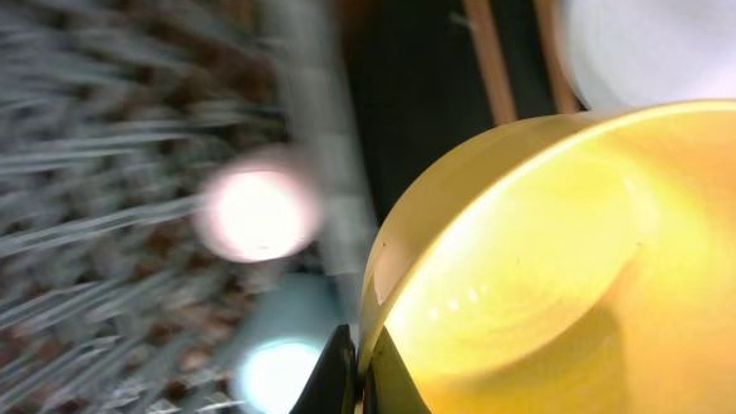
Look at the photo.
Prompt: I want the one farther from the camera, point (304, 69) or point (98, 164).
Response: point (98, 164)

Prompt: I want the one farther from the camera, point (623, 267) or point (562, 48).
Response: point (562, 48)

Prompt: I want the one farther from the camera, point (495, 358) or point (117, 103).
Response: point (117, 103)

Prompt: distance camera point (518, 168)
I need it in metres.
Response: 0.072 m

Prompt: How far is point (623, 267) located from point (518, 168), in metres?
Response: 0.101 m

